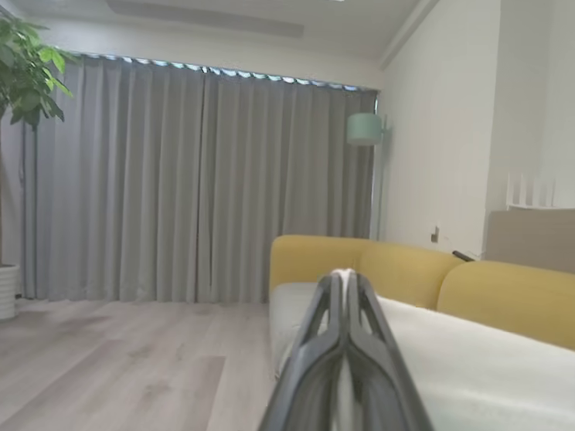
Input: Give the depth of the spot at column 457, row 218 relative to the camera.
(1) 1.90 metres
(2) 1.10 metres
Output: 1
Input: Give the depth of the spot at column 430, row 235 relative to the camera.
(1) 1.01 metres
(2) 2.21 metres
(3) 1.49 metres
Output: 2
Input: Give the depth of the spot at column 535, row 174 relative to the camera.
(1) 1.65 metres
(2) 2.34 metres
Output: 1
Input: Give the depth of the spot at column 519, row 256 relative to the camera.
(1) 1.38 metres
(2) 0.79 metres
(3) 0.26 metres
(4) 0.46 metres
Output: 1
